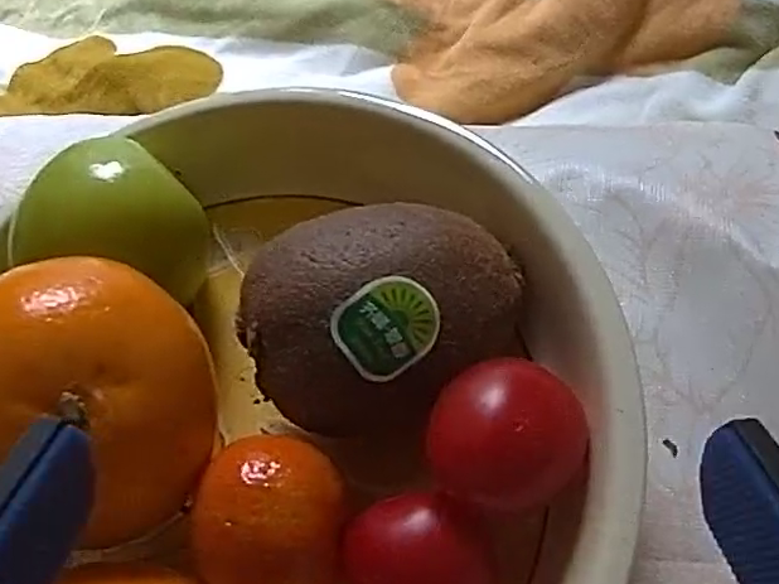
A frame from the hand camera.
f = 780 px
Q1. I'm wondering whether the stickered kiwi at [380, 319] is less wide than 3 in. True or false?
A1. True

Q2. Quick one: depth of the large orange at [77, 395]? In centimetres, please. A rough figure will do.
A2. 13 cm

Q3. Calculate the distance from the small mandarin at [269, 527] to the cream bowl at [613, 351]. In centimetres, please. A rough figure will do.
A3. 7 cm

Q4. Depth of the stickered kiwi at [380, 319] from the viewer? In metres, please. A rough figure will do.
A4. 0.15 m

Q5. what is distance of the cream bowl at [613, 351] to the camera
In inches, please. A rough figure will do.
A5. 6 in

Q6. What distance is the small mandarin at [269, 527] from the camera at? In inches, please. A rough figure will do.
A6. 5 in

